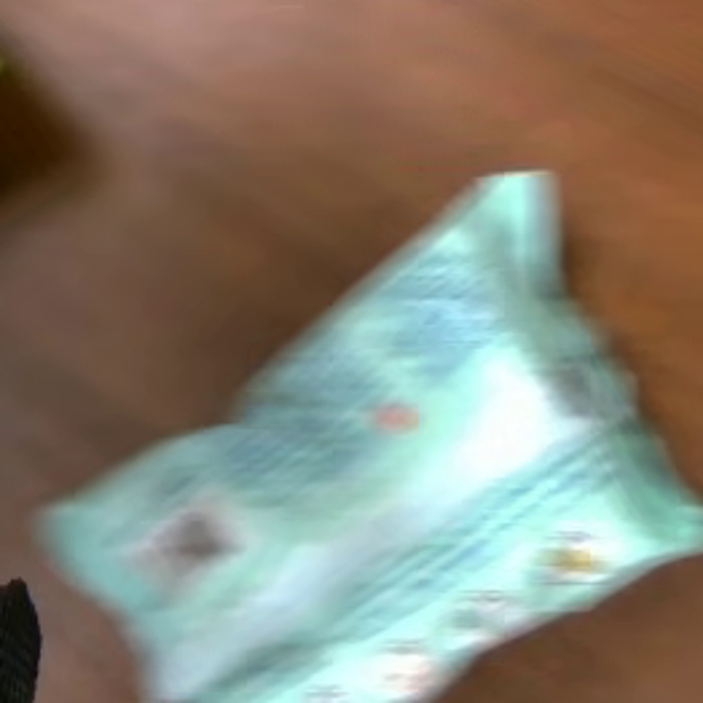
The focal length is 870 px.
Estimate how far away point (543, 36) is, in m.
0.190
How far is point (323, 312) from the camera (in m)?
0.198
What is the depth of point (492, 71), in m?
0.193
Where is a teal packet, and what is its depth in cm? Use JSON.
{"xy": [433, 492], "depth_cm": 17.4}
